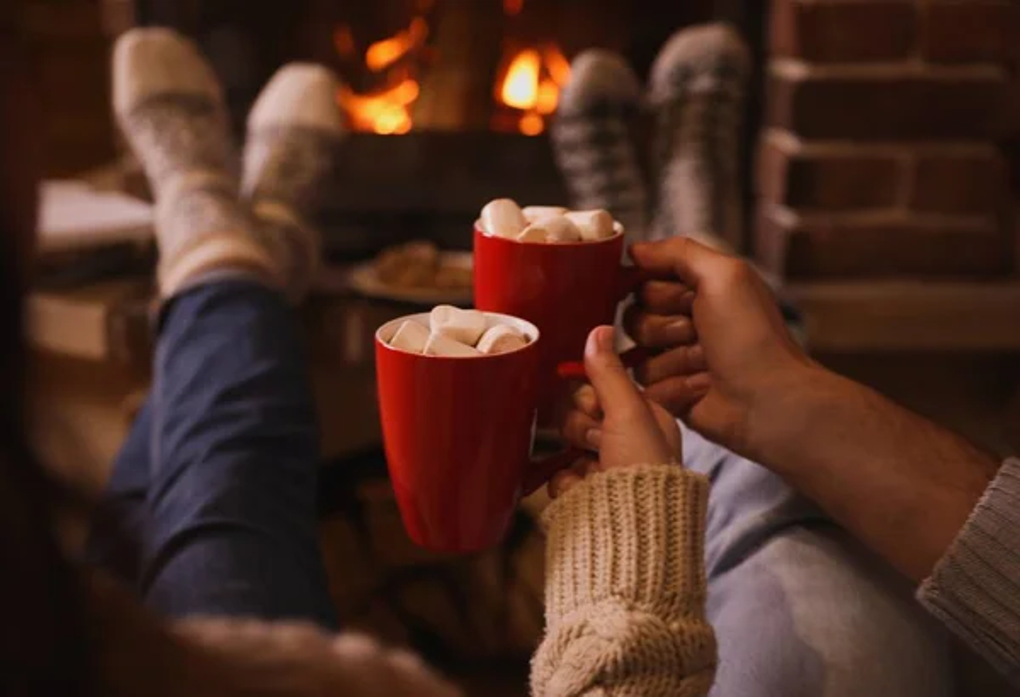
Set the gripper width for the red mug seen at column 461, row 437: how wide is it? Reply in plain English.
0.09 m, roughly.
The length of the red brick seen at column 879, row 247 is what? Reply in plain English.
Probably 0.23 m.
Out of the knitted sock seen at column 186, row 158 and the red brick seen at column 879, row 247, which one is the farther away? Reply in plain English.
The red brick is the farther one.
